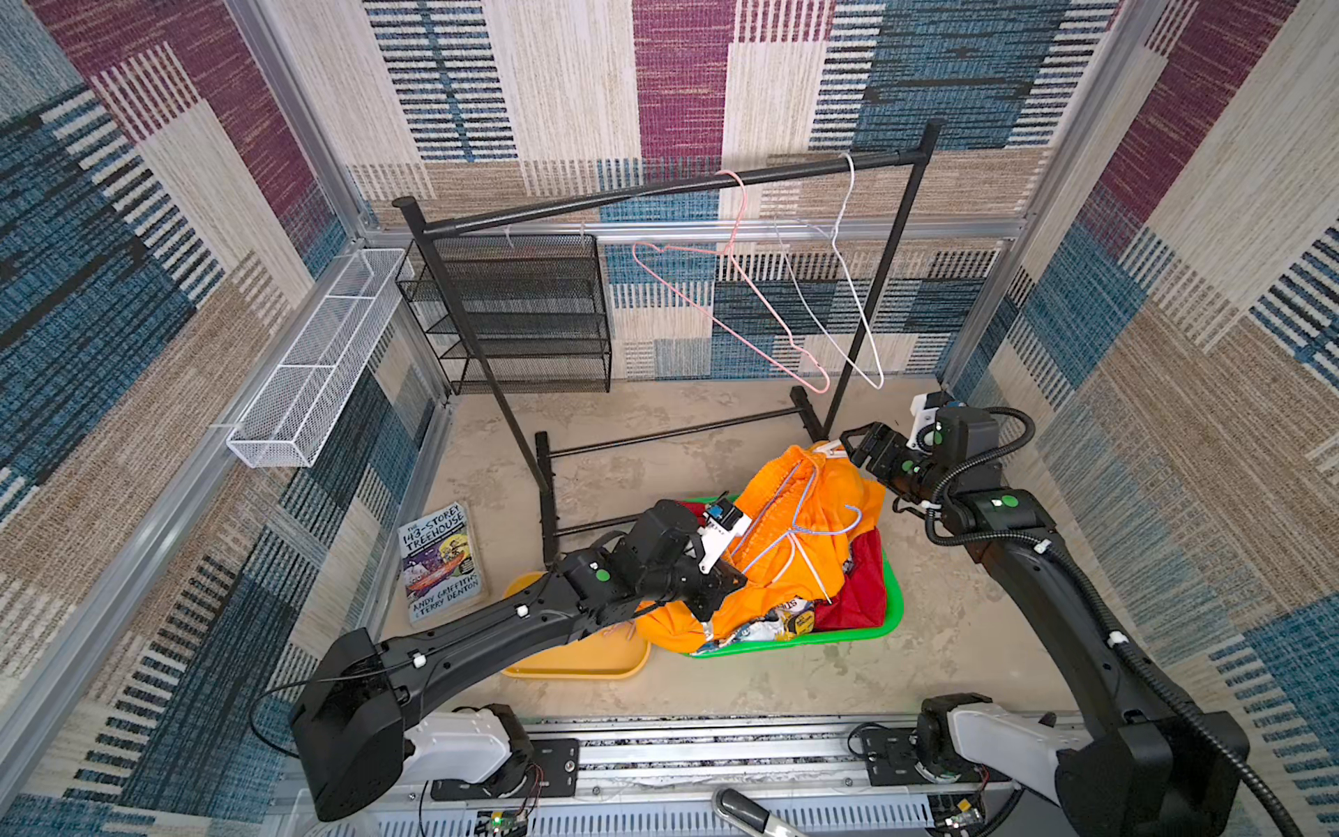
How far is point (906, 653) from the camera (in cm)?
84.4
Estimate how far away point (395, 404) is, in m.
1.07
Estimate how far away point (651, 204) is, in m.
0.94
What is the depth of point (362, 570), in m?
0.95
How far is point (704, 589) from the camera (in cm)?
66.4
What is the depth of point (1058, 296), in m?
0.91
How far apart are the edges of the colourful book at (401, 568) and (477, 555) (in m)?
0.14
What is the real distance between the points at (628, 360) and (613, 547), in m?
0.68
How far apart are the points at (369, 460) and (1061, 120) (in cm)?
130.9
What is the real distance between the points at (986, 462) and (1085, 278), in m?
0.49
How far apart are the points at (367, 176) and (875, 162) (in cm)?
80.3
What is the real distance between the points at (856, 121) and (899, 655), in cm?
85.2
